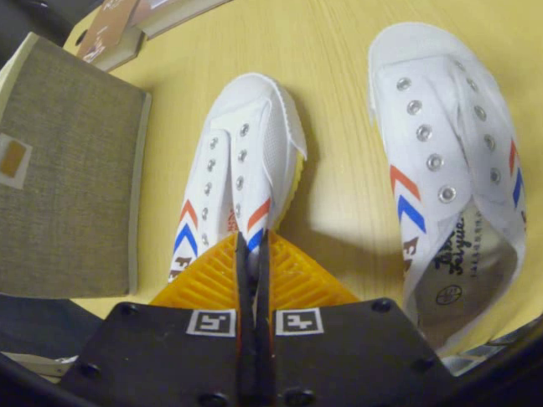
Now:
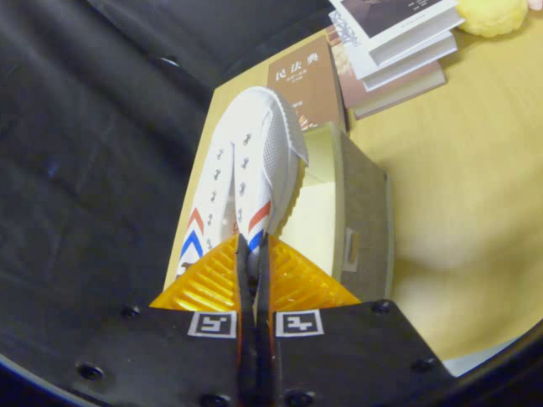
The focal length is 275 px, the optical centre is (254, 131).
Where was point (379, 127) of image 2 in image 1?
[162, 47]
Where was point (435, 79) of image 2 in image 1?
out of view
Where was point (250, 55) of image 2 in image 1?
out of view
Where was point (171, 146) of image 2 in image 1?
hidden
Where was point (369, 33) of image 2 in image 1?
out of view
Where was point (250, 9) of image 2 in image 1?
out of view
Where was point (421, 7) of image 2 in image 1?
out of view
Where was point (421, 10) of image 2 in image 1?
out of view
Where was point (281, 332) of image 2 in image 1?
on the gripper
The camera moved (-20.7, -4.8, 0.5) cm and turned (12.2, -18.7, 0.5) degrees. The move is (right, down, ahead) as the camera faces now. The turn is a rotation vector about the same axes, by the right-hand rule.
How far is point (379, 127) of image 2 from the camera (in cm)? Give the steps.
In image 1: (162, 47)
Lens distortion: too large to triangulate
Depth ≈ 40.2 cm
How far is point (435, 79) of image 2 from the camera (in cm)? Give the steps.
In image 1: out of view, so can't triangulate
Depth ≈ 34.6 cm
